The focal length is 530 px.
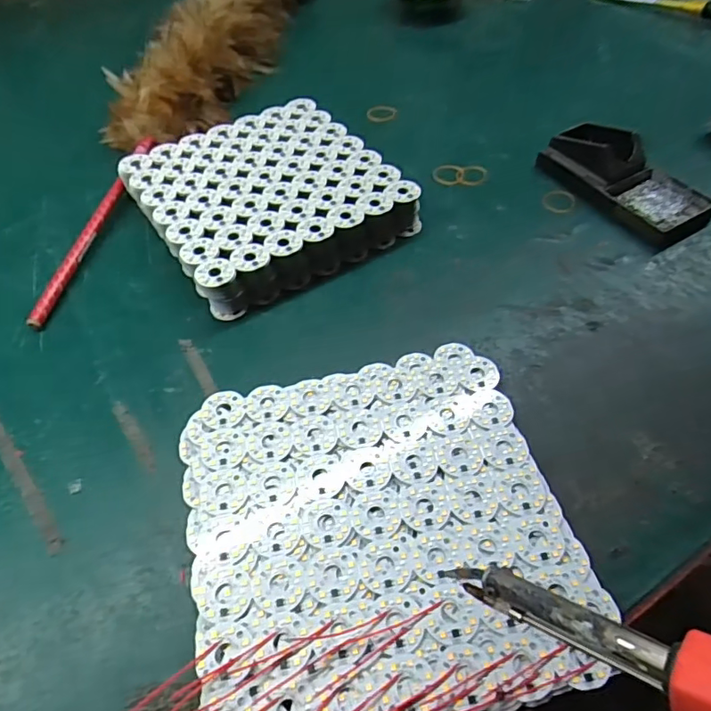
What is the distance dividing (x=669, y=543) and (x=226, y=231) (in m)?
0.395

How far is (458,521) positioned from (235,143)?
42.4 cm

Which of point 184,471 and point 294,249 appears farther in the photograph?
point 294,249

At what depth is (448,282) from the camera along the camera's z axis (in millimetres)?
474

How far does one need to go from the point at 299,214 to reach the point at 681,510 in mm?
364

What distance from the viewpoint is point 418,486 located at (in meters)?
0.339

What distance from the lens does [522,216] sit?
52.1 centimetres

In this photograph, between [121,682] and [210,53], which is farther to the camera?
[210,53]

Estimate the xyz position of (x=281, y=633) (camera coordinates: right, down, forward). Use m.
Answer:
(-0.040, 0.151, 0.289)

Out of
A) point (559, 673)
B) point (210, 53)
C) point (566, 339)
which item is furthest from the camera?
point (210, 53)

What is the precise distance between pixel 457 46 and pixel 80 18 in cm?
63.3

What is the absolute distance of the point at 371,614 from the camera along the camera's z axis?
0.962 feet

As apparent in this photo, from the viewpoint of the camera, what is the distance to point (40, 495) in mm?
351

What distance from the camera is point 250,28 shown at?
697mm

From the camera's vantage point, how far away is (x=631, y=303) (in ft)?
1.469

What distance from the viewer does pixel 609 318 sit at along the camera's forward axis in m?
0.438

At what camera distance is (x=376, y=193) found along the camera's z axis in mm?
481

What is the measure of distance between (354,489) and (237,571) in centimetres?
8.4

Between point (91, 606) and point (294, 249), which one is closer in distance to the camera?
point (91, 606)

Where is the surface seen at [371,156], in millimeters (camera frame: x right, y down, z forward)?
(16, -194, 519)

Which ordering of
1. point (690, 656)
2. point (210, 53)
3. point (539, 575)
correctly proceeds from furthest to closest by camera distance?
point (210, 53) → point (539, 575) → point (690, 656)

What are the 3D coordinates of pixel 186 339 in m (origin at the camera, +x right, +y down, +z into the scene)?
(-0.136, -0.013, 0.433)

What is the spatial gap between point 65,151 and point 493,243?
0.516 metres
